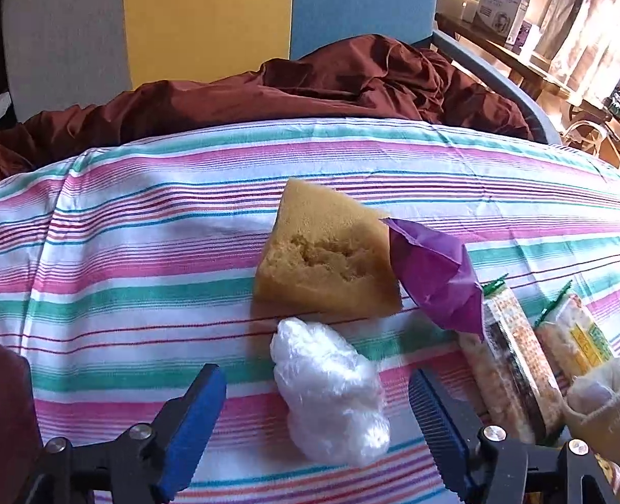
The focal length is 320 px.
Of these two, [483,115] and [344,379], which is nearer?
[344,379]

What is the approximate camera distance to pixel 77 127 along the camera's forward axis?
259mm

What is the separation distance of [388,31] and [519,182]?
0.61 meters

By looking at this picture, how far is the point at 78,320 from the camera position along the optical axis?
0.15 meters

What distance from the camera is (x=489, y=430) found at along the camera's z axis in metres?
0.06

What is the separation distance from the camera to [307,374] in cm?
11.1

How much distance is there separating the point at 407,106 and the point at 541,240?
10.40 inches

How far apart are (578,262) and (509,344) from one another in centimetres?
16.6

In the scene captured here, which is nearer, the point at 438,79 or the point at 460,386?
the point at 460,386

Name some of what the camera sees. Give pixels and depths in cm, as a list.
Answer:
- purple packet (436, 280): 12.7 cm
- striped tablecloth (139, 244): 17.4 cm
- white crumpled plastic wad (329, 402): 10.6 cm
- tan sponge (324, 254): 14.6 cm

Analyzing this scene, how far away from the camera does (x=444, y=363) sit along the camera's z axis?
6.01 inches

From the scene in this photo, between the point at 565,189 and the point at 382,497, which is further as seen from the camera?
the point at 565,189

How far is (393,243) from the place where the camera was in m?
0.15

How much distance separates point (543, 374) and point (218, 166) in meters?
0.26

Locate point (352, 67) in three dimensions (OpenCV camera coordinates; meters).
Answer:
(0.054, -0.245, 0.361)

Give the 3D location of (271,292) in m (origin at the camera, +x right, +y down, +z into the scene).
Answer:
(-0.017, 0.018, 0.141)

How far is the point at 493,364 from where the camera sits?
0.14 metres

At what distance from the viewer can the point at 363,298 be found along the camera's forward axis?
0.14m
